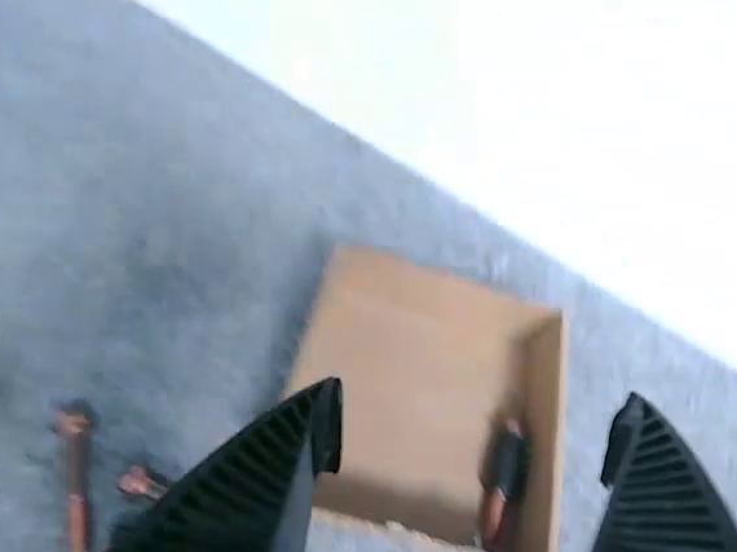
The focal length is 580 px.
which farther the cardboard box @ (x=413, y=365) vs the spot at pixel (x=325, y=148)	the spot at pixel (x=325, y=148)
the spot at pixel (x=66, y=76) depth (from camera)	45.6cm
lens-to-spot at pixel (x=283, y=74) distance	46.7cm
nearest pick (the spot at pixel (x=329, y=239), the spot at pixel (x=621, y=537))	the spot at pixel (x=621, y=537)
distance from the spot at pixel (x=325, y=148) to the spot at pixel (x=329, y=239)	8.5cm
camera depth of the spot at pixel (x=192, y=363)	36.5cm
